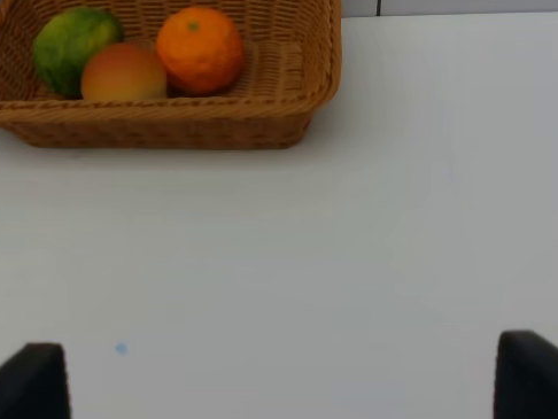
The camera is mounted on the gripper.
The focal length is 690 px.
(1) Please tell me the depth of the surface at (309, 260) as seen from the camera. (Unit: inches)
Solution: 18.6 in
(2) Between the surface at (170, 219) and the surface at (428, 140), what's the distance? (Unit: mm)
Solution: 211 mm
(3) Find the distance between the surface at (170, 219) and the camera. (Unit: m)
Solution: 0.504 m
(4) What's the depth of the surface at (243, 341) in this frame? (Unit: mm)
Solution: 431 mm
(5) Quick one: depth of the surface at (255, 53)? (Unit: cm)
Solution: 62.4 cm
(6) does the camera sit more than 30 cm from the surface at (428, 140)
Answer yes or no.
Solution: yes
